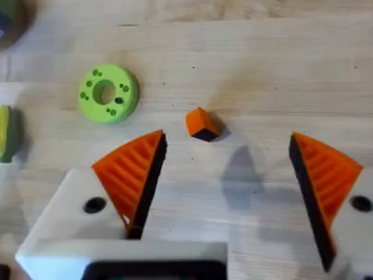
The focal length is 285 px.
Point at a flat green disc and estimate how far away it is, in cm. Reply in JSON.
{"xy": [108, 93], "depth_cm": 42.9}
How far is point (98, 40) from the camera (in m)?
0.446
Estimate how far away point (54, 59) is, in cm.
45.9
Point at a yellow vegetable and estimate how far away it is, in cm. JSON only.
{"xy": [3, 132], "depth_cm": 42.8}
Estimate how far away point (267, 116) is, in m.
0.381
